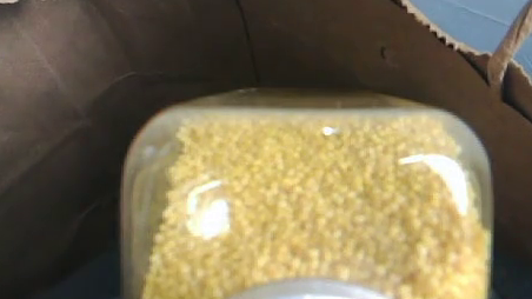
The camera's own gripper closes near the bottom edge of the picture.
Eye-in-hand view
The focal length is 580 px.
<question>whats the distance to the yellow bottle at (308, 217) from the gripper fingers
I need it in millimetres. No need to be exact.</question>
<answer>46 mm</answer>
